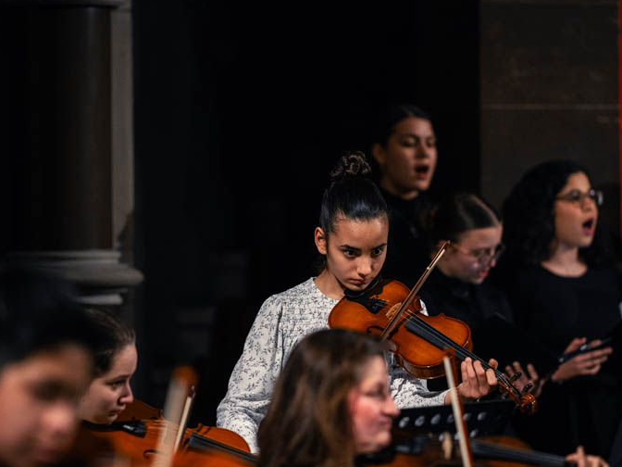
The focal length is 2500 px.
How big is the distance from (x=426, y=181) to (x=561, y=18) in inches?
71.2

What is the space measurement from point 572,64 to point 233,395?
4.80 meters

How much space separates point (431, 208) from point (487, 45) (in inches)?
74.2

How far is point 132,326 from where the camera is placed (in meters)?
9.05

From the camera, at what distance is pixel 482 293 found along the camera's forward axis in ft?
29.0

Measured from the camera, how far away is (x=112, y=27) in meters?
9.24

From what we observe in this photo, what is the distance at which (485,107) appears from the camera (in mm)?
10857

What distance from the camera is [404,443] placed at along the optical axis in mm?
5303

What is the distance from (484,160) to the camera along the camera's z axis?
10.8m

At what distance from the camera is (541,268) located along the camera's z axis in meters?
9.31

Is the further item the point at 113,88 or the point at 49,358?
the point at 113,88

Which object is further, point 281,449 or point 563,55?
point 563,55

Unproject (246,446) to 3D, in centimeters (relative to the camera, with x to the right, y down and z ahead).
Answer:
(-16, 53, 630)

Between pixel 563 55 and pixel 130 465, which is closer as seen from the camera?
pixel 130 465

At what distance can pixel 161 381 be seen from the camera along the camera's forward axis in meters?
11.1

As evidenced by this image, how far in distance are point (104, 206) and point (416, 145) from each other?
49.8 inches

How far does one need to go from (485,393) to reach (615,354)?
1740mm

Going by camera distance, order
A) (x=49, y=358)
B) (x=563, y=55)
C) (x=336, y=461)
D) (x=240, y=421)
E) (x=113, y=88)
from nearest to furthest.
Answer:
1. (x=49, y=358)
2. (x=336, y=461)
3. (x=240, y=421)
4. (x=113, y=88)
5. (x=563, y=55)

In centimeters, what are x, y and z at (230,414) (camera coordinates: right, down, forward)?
(-21, 47, 654)

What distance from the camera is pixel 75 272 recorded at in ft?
28.3

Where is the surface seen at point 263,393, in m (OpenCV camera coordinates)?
(-0.13, 0.42, 6.59)

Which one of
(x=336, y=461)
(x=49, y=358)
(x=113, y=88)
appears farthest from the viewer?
(x=113, y=88)

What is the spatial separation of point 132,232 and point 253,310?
2.26 m
